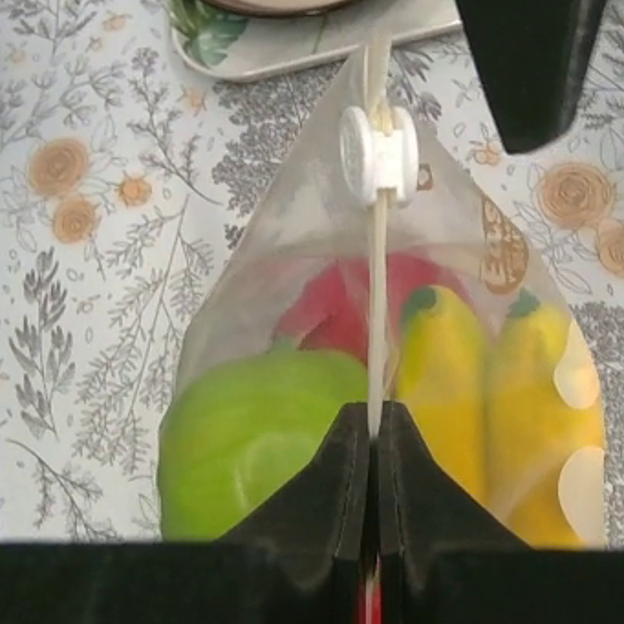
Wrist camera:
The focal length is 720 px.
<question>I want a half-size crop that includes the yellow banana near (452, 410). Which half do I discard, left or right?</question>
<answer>left</answer>
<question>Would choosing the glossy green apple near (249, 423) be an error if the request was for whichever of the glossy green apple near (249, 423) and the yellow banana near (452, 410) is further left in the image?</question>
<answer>no</answer>
